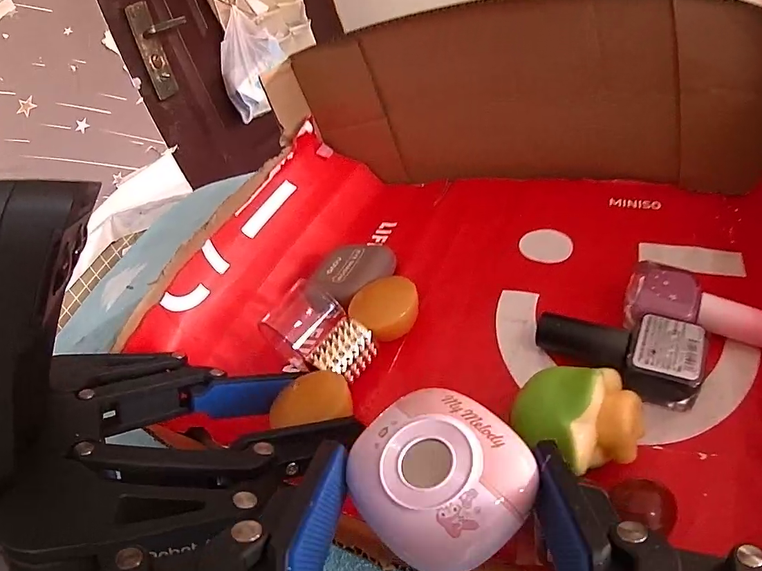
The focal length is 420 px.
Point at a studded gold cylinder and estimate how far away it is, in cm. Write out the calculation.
Position in the image: (345, 351)
Edge pixels: (324, 335), (366, 367)
Span in the image = sqrt((366 - 324)^2 + (367 - 335)^2) = 53 px
Physical span: about 2.6 cm
Distance from the camera = focal length * physical span / span in the image = 420 * 2.6 / 53 = 20.6 cm
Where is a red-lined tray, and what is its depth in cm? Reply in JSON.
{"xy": [760, 463], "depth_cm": 12.8}
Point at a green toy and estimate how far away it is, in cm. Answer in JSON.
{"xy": [583, 410], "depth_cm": 13.1}
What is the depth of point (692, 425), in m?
0.15
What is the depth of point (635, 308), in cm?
17.4
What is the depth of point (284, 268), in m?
0.27
